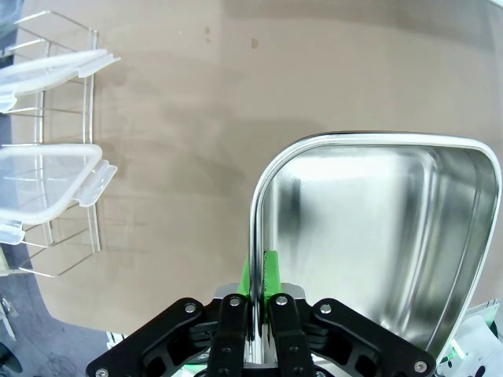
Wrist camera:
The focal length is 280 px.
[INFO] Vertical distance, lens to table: 332 millimeters
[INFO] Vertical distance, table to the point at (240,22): 0 millimeters
